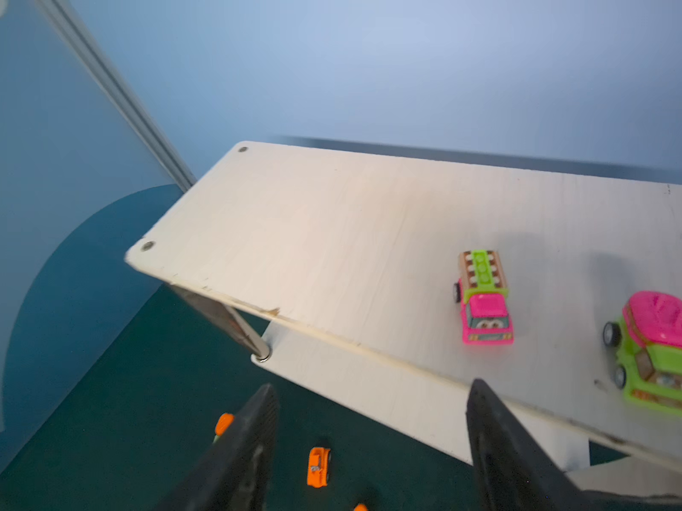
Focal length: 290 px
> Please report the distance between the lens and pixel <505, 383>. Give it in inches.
I'd say 6.4 inches.
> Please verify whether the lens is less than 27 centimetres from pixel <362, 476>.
nope
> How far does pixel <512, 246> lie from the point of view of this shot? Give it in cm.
It's roughly 21.0 centimetres from the lens.
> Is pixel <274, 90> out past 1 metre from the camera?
nope
